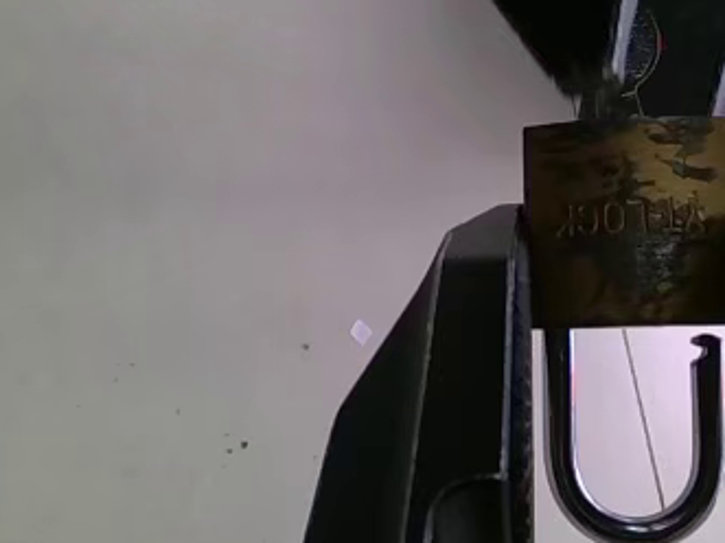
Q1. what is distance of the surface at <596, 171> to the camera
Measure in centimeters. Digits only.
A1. 9.0

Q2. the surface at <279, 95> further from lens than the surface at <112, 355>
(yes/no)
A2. Yes.

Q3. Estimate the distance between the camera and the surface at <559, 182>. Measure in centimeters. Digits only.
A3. 9.1

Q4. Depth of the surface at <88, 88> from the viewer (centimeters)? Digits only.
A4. 19.7

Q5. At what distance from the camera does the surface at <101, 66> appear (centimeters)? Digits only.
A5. 20.0

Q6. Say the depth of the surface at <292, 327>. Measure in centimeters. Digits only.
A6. 21.0

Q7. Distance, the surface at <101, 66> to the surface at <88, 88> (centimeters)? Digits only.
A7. 0.7

